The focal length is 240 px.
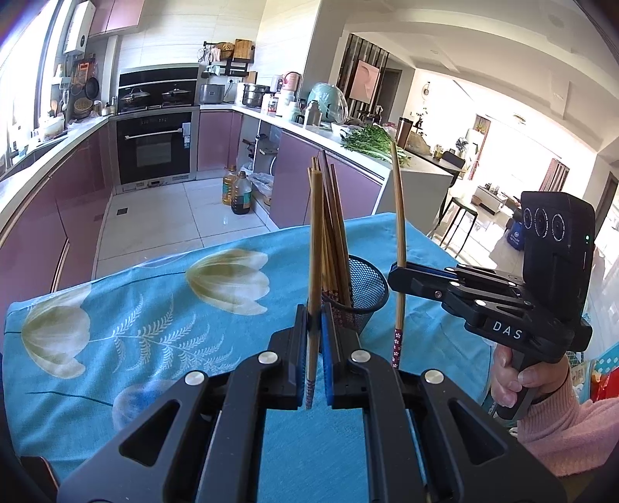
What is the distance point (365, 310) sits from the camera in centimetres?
22.1

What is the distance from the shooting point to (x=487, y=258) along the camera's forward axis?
8.366ft

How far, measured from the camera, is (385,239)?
0.52 metres

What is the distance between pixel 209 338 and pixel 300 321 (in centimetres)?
20.7

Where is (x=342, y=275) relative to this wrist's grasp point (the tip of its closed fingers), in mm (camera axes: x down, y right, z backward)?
(-6, 35, -138)

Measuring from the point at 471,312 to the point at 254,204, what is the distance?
1889 millimetres

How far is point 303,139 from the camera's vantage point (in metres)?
1.15

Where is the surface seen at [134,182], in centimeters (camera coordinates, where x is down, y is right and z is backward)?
(-64.6, -169.6, -174.5)

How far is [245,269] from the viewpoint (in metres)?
0.35

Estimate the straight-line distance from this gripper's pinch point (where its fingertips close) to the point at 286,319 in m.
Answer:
0.19

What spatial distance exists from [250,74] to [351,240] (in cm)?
263.5

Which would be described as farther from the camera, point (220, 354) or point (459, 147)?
point (459, 147)

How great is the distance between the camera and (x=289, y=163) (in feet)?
4.31

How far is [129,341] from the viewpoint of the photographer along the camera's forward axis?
0.680ft

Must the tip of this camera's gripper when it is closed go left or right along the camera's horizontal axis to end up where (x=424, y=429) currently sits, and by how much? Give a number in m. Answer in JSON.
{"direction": "right", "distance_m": 0.034}

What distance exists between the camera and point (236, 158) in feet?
6.84

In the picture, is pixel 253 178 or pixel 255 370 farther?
pixel 253 178

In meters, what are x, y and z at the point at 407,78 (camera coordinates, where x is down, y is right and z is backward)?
(-3.203, 1.790, -3.327)

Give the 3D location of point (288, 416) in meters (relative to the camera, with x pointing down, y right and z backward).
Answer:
(0.172, -0.024, -0.203)

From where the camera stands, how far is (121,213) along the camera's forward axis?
1483mm

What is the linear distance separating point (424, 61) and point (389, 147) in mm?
4128

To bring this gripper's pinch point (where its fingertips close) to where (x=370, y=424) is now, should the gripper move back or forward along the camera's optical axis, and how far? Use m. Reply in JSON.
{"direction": "back", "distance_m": 0.079}

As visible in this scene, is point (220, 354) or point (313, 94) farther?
point (313, 94)

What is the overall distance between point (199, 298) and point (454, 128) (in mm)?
6065

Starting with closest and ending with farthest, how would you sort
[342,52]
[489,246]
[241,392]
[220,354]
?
[241,392] < [220,354] < [342,52] < [489,246]

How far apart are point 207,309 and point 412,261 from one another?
0.41 metres

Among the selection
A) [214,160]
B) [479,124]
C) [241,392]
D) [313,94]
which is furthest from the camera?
[479,124]
